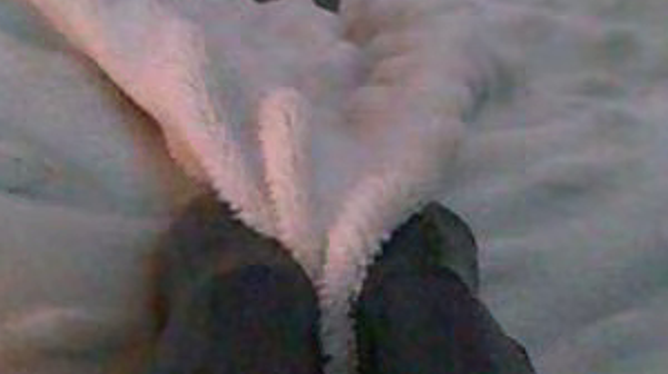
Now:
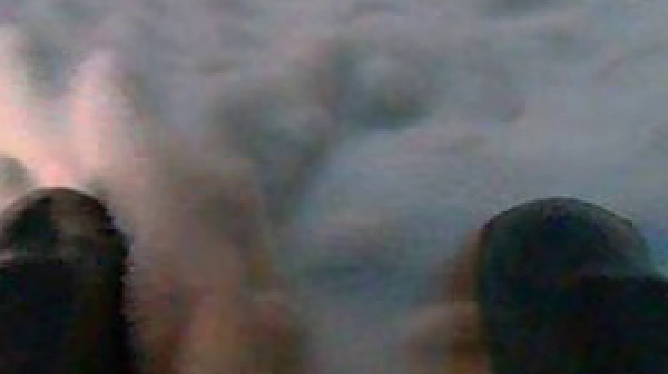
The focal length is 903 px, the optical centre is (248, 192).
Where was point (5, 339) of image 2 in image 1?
on the gripper
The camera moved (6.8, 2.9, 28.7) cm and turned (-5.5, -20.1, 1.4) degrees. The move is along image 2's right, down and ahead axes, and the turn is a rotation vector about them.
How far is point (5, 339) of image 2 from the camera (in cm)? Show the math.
Match in image 1: it moves with the camera, so can't triangulate
Estimated depth ≈ 7.0 cm
